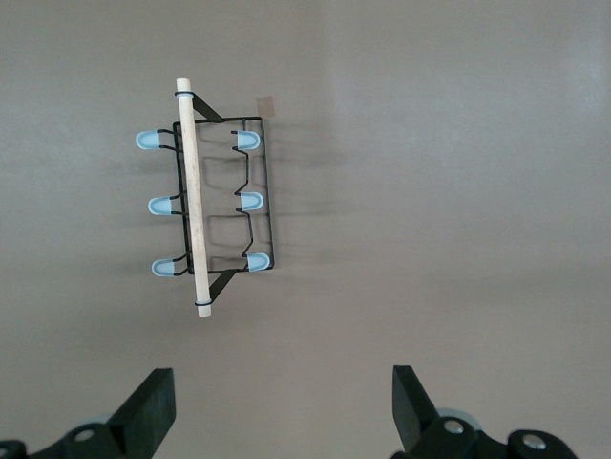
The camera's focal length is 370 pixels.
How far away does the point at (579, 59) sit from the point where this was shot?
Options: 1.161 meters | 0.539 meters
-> 0.539 meters
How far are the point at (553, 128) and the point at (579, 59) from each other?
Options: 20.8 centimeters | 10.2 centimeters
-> 10.2 centimeters
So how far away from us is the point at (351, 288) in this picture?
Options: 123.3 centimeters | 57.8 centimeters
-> 57.8 centimeters
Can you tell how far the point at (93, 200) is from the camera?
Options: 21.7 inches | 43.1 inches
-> 21.7 inches
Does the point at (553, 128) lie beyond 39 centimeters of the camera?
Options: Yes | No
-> Yes
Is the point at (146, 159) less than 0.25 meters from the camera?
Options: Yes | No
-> No
